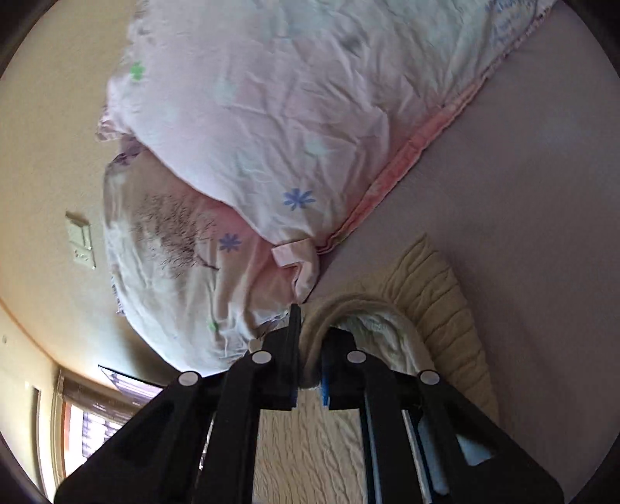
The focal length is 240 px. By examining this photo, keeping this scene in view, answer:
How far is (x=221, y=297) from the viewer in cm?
29.2

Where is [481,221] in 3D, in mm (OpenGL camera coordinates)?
(105, 20, -117)

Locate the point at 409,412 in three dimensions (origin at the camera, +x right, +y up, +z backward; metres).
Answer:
(0.033, -0.052, -0.061)

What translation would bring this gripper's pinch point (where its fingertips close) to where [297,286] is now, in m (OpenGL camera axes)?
(-0.015, 0.000, -0.137)

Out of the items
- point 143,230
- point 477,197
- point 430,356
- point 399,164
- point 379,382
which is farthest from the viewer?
point 143,230

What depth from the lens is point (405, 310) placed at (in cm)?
11.9

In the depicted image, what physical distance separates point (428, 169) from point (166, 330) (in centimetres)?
45.0

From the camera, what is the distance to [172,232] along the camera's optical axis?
26.0 cm

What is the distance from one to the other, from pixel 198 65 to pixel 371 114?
0.127 metres

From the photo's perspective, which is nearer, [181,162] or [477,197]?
[477,197]

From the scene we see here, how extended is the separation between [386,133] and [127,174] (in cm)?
30.9

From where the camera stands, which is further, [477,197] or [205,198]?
[205,198]

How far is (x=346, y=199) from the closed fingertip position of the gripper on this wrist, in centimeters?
11.2

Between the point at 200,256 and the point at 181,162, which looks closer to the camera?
the point at 181,162

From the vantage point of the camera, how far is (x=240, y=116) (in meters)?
0.140

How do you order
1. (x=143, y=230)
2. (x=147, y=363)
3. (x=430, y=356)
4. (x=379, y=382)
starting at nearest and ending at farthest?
(x=379, y=382) → (x=430, y=356) → (x=143, y=230) → (x=147, y=363)

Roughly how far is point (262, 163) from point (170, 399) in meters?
0.161

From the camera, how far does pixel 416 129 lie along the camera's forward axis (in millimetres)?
158

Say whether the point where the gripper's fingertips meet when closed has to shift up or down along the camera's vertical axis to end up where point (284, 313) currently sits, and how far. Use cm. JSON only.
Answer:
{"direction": "down", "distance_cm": 3.8}

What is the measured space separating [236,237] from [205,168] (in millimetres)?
108

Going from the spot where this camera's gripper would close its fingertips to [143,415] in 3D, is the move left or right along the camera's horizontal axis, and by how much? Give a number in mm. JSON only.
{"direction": "left", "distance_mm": 50}

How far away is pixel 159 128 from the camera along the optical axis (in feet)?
0.538

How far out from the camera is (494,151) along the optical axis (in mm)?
112

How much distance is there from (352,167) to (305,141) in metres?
0.041

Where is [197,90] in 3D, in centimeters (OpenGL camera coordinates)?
(-8.1, 11.7, -12.7)

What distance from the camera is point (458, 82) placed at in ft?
0.390

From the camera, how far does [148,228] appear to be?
25.6cm
